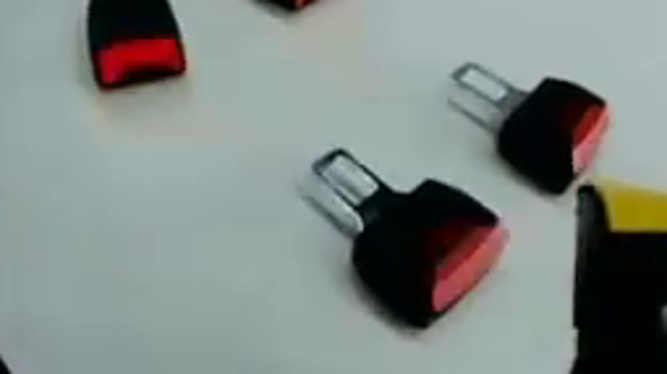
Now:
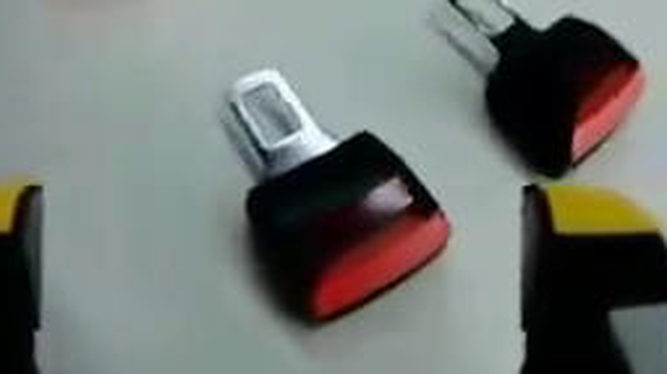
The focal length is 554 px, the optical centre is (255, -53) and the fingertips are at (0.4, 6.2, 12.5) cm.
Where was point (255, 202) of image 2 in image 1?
[362, 241]
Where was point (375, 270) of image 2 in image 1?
[461, 276]
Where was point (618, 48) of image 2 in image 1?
[588, 94]
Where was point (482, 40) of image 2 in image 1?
[486, 106]
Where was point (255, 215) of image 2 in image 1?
[356, 254]
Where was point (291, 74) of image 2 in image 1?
[346, 150]
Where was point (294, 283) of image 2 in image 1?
[401, 297]
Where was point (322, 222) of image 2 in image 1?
[417, 245]
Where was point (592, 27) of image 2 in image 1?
[565, 83]
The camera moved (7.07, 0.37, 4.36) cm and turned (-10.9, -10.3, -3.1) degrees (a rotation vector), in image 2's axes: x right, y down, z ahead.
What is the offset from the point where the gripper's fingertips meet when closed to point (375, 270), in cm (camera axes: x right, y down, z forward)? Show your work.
Match in image 1: (461, 276)
Lens distortion: too large to triangulate
Depth ≈ 13.2 cm
Right of the camera ≈ 3.3 cm
Down from the camera ≈ 8.9 cm
Offset = (right, down, depth) − fingertips = (3.3, 8.9, 13.2) − (0.4, 6.2, 12.5) = (2.9, 2.7, 0.7) cm
Between the fingers? no
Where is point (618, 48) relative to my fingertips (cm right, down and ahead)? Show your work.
Match in image 1: (588, 94)
Lens distortion: too large to triangulate
Depth ≈ 16.7 cm
Right of the camera ≈ 13.1 cm
Down from the camera ≈ 3.6 cm
Offset = (right, down, depth) − fingertips = (13.1, 3.6, 16.7) − (0.4, 6.2, 12.5) = (12.7, -2.6, 4.2) cm
Between the fingers? no
